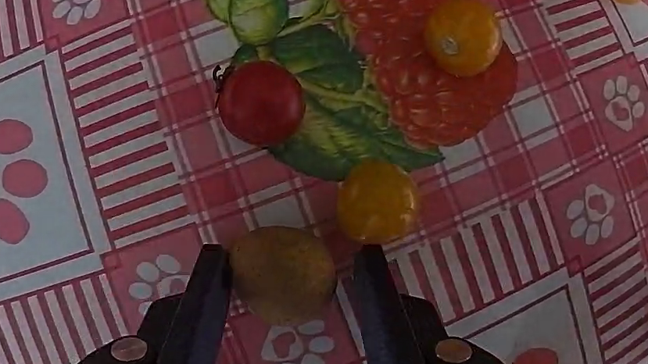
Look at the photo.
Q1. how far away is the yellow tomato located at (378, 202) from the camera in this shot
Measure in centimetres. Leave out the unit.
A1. 11.3

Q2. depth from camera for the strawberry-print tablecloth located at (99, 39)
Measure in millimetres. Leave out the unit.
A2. 138

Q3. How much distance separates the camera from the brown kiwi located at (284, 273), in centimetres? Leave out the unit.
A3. 11.1

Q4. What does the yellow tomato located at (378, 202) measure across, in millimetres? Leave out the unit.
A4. 20

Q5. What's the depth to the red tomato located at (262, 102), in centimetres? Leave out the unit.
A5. 11.8

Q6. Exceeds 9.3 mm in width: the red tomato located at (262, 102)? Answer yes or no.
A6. yes

